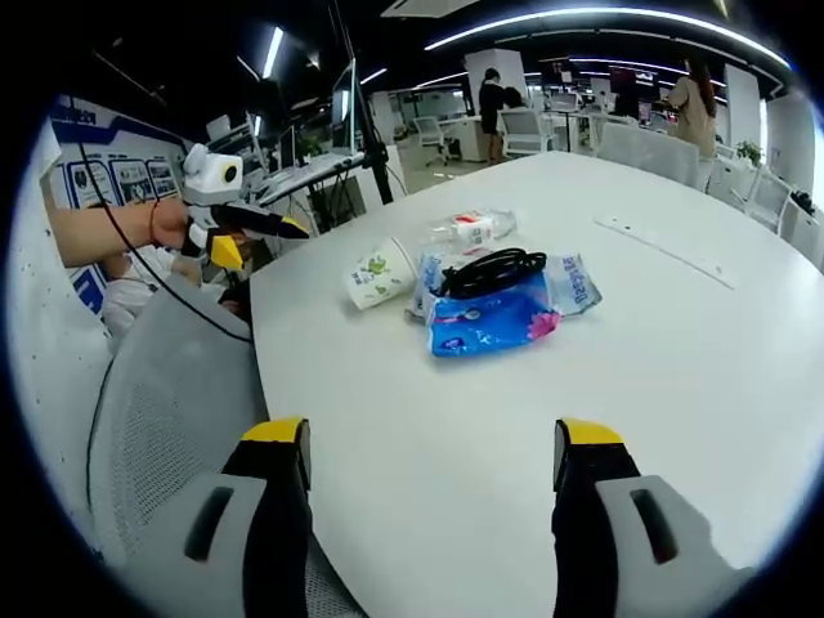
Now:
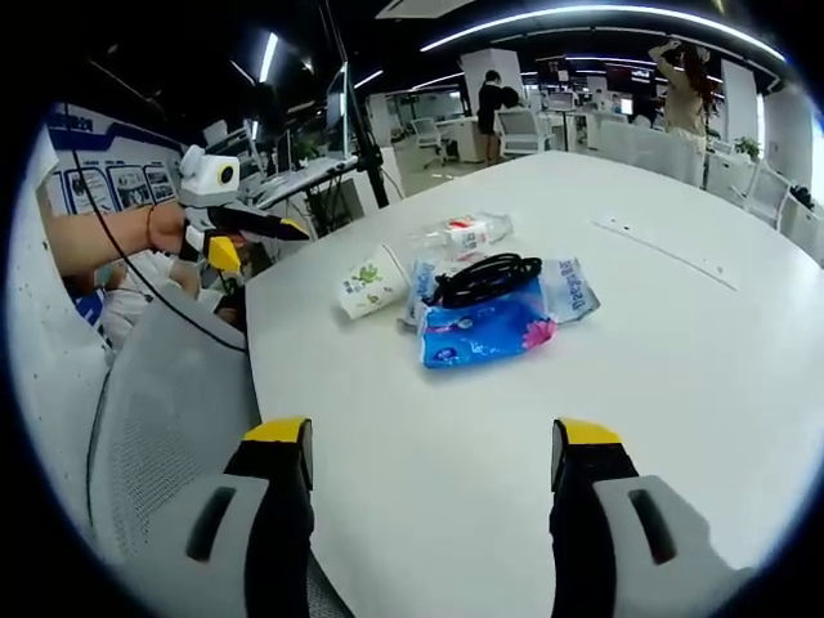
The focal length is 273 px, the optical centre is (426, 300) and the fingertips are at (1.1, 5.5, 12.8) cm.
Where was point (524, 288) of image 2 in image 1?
[529, 281]
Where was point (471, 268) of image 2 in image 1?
[478, 262]
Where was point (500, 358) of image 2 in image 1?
[505, 348]
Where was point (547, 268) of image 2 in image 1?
[551, 263]
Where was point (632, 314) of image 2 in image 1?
[633, 309]
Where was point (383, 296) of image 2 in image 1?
[390, 288]
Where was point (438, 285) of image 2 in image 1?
[445, 278]
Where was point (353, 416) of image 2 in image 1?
[360, 404]
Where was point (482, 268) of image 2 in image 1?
[488, 262]
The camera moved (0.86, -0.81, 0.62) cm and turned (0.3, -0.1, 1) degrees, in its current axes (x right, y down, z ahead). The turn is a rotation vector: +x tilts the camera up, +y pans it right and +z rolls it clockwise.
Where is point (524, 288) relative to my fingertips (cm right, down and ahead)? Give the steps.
Match in image 1: (529, 281)
Lens distortion: small
Without the rotation = (529, 281) rotated by (-0.3, 0.1, -1) degrees = (529, 281)
Disparity in y = 281 - 288 = -7 px, too small to triangulate
Depth by eye ≈ 26.2 cm
Right of the camera ≈ 9.9 cm
Down from the camera ≈ -1.3 cm
From the fingertips = (right, down, depth) - fingertips = (9.9, -1.3, 26.2) - (1.1, 5.5, 12.8) = (8.8, -6.8, 13.4) cm
Between the fingers? no
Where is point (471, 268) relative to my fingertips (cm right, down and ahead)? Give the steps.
Match in image 1: (478, 262)
Lens distortion: small
Without the rotation = (478, 262) rotated by (-0.3, 0.1, -1) degrees = (478, 263)
Disparity in x = 478 - 471 = 7 px, too small to triangulate
Depth by eye ≈ 32.6 cm
Right of the camera ≈ 5.6 cm
Down from the camera ≈ -3.9 cm
From the fingertips = (right, down, depth) - fingertips = (5.6, -3.9, 32.6) - (1.1, 5.5, 12.8) = (4.5, -9.4, 19.8) cm
Between the fingers? no
